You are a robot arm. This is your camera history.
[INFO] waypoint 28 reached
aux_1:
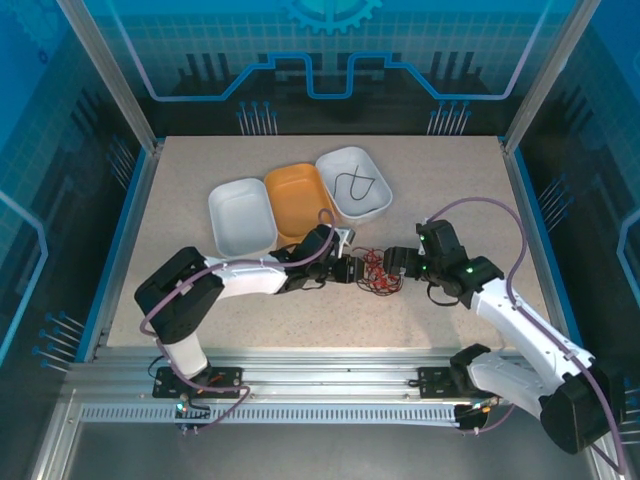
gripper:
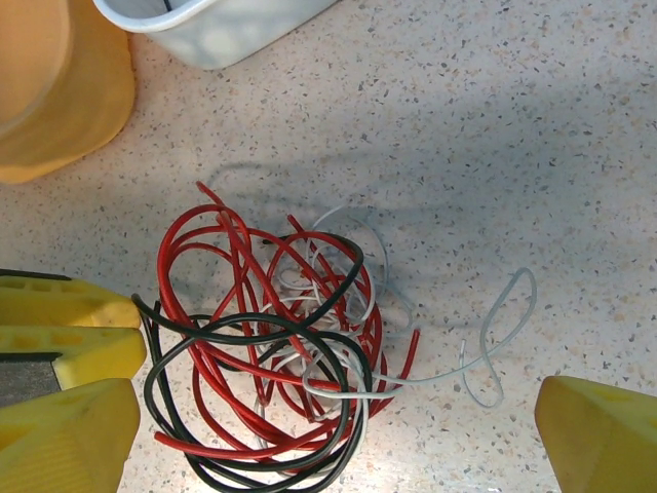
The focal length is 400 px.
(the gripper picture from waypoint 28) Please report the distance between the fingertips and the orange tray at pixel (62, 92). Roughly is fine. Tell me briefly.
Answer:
roughly 23 cm
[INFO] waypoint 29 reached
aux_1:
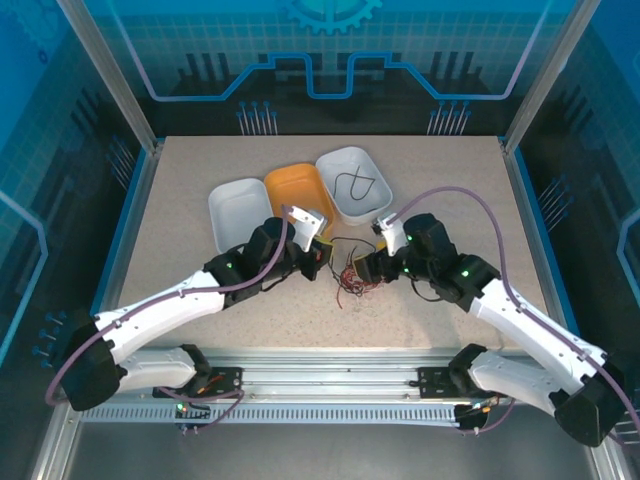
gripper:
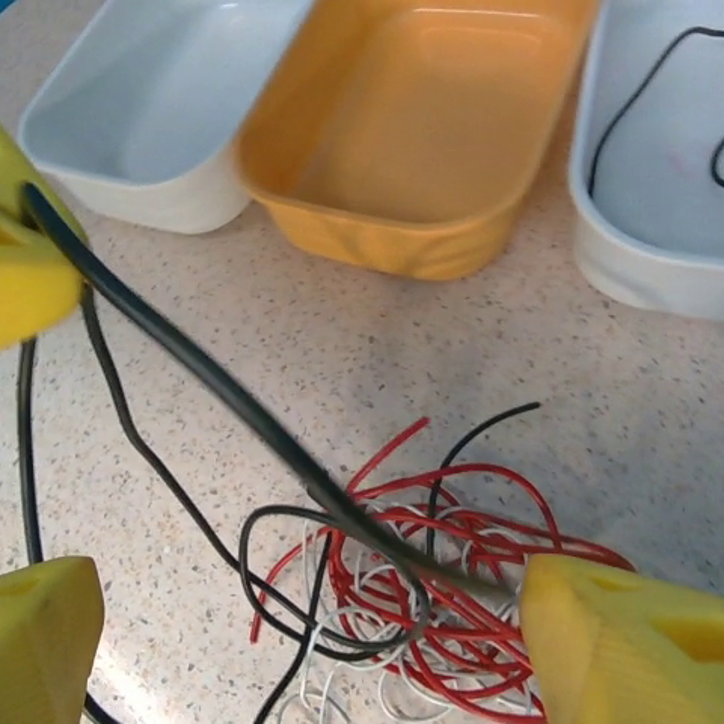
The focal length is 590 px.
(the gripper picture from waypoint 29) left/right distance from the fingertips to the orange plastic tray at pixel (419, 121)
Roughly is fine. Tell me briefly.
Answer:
Probably 7 cm to the right.
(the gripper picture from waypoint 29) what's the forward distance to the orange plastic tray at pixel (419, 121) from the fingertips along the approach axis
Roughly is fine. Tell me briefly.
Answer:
35 cm or so.
